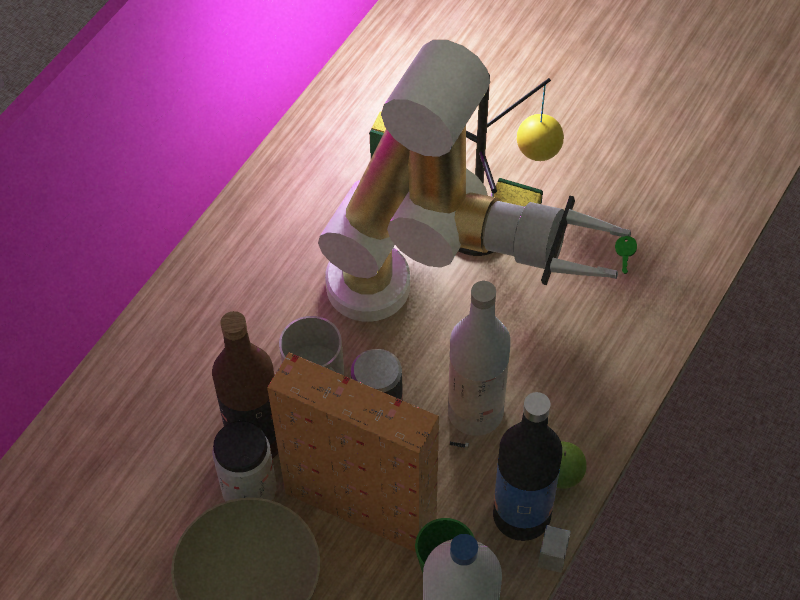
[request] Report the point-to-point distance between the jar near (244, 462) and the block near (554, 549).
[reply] Straight line: 0.40 meters.
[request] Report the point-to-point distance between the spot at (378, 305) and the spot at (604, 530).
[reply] Straight line: 0.80 meters.
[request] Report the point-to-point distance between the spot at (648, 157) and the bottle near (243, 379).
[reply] Straight line: 0.78 meters.
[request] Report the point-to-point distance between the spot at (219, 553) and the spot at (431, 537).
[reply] Straight line: 0.27 meters.
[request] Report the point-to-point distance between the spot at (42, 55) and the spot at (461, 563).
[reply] Straight line: 2.03 meters.
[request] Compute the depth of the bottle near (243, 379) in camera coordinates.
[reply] The bottle near (243, 379) sits about 1.87 meters away.
